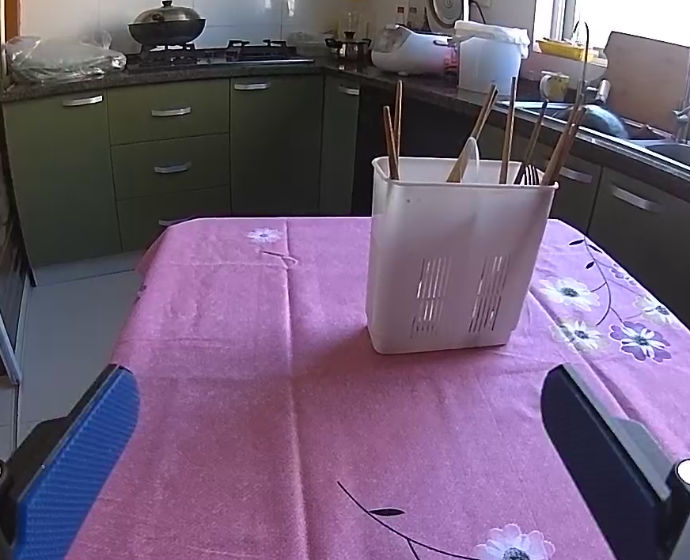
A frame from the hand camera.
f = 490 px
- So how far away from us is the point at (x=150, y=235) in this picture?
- 72.9 in
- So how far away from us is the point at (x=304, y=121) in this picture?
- 75.6 in
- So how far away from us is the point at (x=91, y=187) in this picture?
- 64.2 in
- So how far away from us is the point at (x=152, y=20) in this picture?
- 62.0 in
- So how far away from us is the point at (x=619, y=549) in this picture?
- 2.8 in
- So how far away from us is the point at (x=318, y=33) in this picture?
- 89.3 in
